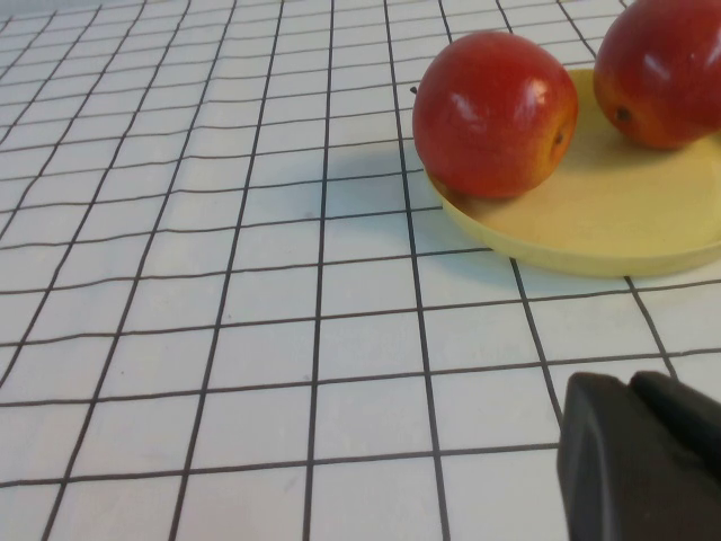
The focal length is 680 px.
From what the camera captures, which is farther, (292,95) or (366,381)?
(292,95)

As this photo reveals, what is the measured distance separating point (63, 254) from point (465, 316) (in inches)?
9.12

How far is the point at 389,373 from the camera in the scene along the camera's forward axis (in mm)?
292

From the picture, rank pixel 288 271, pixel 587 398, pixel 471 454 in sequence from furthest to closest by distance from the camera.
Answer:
pixel 288 271 → pixel 471 454 → pixel 587 398

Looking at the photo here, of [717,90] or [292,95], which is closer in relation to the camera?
[717,90]

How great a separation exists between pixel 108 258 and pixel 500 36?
238 millimetres

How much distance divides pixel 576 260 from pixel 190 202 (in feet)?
0.748

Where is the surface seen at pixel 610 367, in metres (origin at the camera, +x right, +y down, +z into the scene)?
(0.104, 0.036, 0.279)

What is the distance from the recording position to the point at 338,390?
0.289 meters

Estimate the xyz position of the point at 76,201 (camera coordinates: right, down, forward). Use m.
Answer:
(-0.175, -0.049, 0.430)

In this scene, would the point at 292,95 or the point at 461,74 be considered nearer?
the point at 461,74

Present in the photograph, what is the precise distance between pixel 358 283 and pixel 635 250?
0.134 metres

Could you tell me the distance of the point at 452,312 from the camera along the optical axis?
1.031 feet

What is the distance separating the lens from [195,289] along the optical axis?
1.151 feet

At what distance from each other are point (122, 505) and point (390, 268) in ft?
0.532

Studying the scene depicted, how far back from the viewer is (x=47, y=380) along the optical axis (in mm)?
316

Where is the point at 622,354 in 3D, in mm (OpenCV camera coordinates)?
(110, 31, 284)

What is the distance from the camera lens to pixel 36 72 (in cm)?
59.9

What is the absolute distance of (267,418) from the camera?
283mm

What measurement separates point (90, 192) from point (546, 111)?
283mm

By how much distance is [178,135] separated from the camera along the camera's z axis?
0.477 m

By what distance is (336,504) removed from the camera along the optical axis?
0.820 ft

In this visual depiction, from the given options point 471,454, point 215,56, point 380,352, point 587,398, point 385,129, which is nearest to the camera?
point 587,398
